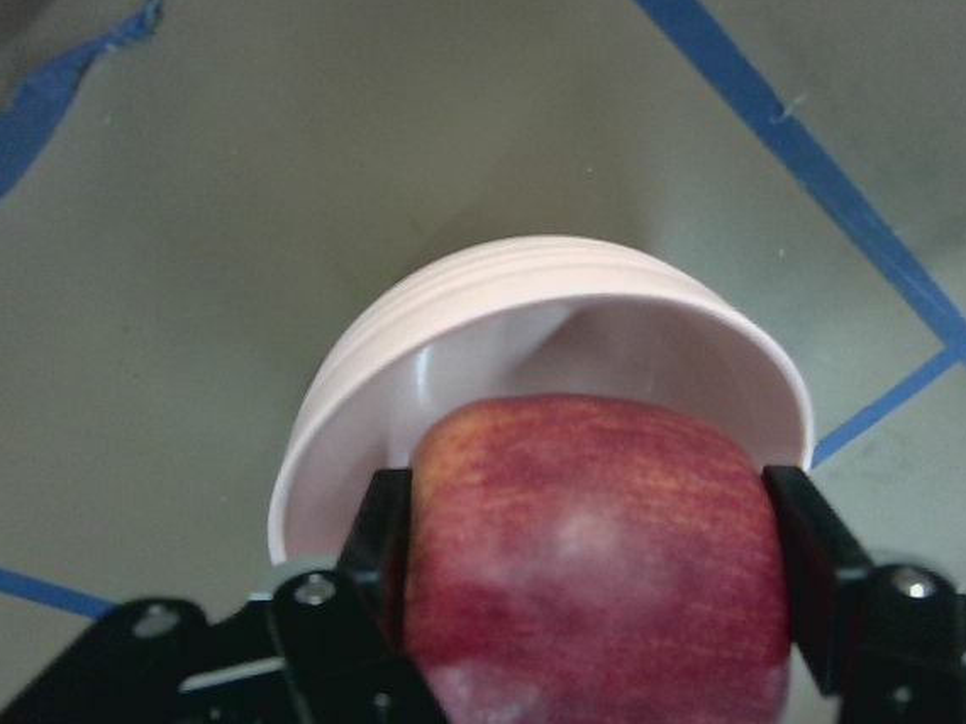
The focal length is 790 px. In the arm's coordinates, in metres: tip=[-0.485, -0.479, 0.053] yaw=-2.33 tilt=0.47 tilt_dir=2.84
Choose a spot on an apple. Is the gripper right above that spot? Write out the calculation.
Apple: pixel (595, 579)
Spot straight below the gripper: (539, 371)
Offset right in the image ≈ -0.007 m (as if seen from straight overhead; perspective puts the point's pixel right of the landing spot)
Offset up in the image ≈ 0.022 m (as if seen from straight overhead; perspective puts the point's pixel below the landing spot)
Image right, in the arm's axes = (cos(yaw), sin(yaw)) = (cos(-2.33), sin(-2.33)) = (-0.688, -0.725)
Image up, in the arm's axes = (-sin(yaw), cos(yaw)) = (0.725, -0.688)
Move = offset right × image right + offset up × image up = -0.007 × (-0.688, -0.725) + 0.022 × (0.725, -0.688) = (0.021, -0.010) m
Goal = tip + move = (-0.485, -0.479) + (0.021, -0.010) = (-0.464, -0.489) m
Length of the move = √(0.021² + (-0.010)²) = 0.023 m
Lined up (within 0.02 m)? 0.023 ≥ 0.02, so no
